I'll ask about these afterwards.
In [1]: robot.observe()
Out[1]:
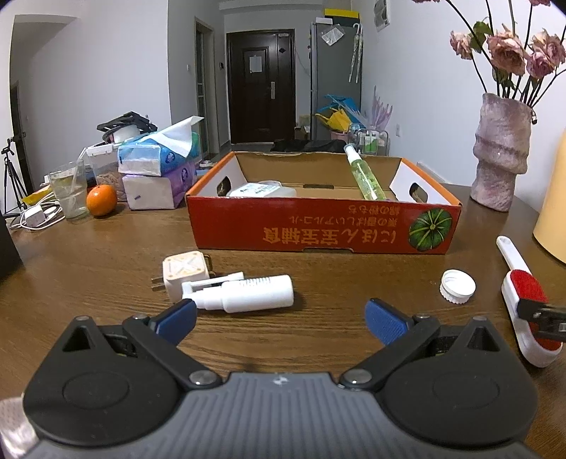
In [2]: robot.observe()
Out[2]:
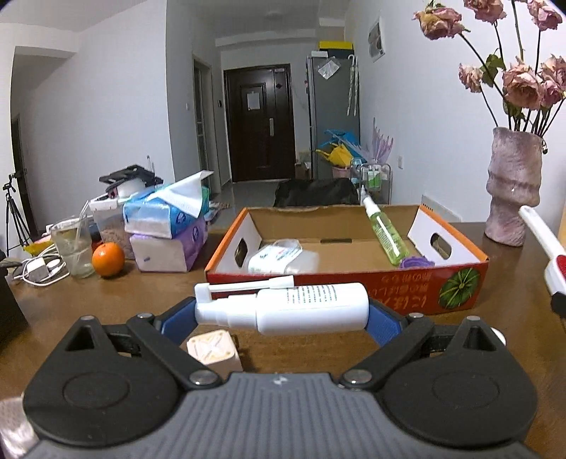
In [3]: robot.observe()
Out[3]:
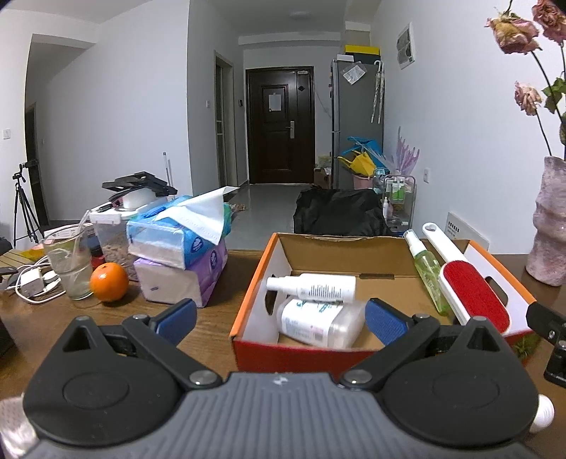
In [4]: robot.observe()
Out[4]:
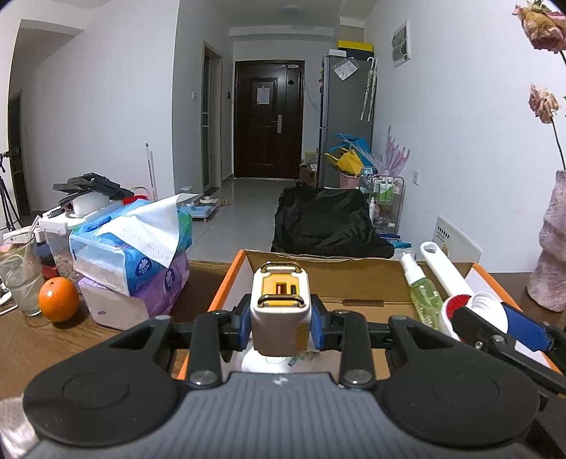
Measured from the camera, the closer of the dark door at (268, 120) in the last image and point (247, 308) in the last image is point (247, 308) in the last image.
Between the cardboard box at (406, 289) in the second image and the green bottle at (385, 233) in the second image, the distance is 6.0 inches.
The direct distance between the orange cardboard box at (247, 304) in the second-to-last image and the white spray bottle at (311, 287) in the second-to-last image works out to 2.8 inches.
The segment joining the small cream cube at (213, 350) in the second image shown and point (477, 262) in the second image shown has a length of 11.6 inches.
